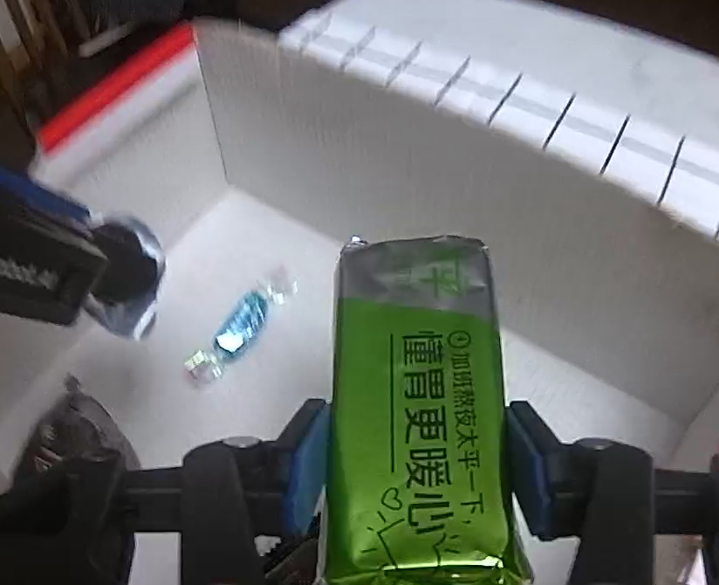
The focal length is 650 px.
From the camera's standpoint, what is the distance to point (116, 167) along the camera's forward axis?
0.287 metres

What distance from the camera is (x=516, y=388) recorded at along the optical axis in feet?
0.919

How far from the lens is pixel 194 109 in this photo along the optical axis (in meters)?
0.314

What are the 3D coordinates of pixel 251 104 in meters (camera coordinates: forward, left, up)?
(0.302, 0.053, 0.090)

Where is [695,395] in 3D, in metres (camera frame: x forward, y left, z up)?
(0.240, -0.137, -0.044)

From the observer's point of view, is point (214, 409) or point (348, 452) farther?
point (214, 409)

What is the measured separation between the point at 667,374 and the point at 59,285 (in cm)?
22.5

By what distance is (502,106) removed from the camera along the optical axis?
1.292 feet

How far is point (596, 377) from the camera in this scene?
278 millimetres

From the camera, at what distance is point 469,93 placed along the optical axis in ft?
1.318

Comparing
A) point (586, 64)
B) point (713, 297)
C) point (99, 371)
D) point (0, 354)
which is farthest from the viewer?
point (586, 64)

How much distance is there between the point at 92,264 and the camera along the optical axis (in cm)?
13.9

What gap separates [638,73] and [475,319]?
342 millimetres

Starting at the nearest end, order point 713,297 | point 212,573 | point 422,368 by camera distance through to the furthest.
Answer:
point 212,573
point 422,368
point 713,297

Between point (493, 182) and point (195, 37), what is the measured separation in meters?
0.160

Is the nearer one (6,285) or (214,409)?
(6,285)

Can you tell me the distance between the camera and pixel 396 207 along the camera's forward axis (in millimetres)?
287

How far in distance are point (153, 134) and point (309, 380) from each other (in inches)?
5.44

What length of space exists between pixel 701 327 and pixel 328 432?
0.152m

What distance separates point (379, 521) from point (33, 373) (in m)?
0.237

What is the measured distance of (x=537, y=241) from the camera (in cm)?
24.6

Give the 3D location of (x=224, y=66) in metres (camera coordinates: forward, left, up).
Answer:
(0.293, 0.066, 0.106)

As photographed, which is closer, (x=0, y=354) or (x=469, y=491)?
(x=469, y=491)
